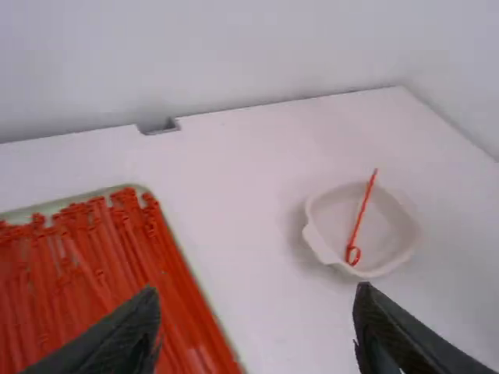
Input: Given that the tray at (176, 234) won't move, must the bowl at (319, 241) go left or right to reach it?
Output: left
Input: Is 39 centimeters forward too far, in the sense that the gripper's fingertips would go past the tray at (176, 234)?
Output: yes
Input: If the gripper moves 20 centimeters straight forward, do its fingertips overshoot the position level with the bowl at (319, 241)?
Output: no
